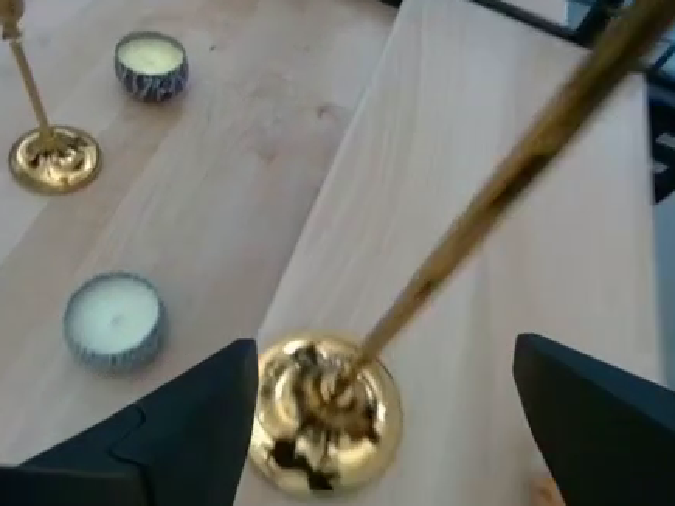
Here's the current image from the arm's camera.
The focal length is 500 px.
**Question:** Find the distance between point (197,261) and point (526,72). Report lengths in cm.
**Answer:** Approximately 28.3 cm.

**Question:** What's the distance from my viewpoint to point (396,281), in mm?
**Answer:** About 244 mm from the camera.

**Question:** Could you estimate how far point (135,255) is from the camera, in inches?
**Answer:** The camera is 14.9 in from point (135,255).

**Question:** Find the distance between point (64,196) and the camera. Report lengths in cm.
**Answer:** Depth: 39.0 cm.

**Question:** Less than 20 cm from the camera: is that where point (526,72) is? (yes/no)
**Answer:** no

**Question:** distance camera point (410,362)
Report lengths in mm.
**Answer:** 224 mm, roughly.

